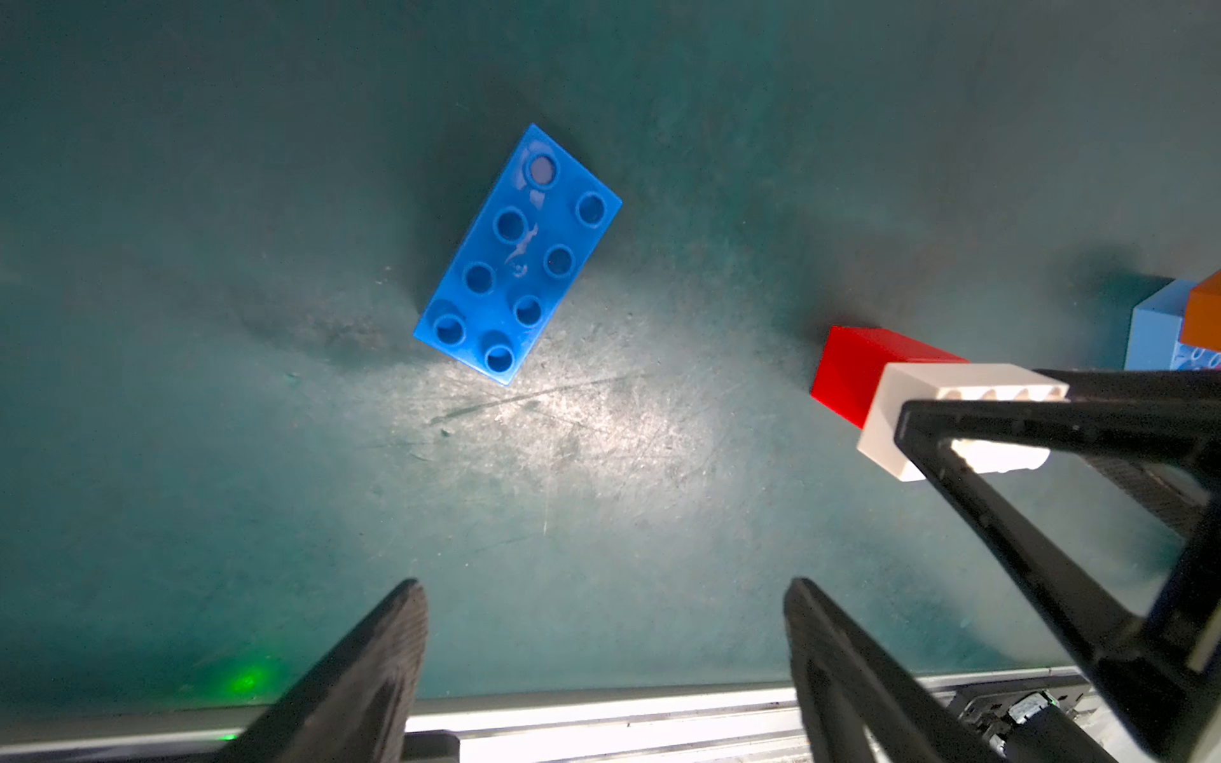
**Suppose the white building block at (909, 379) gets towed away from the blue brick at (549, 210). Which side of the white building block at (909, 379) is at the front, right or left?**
right

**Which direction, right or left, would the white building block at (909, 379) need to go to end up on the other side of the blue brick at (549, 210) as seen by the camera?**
left

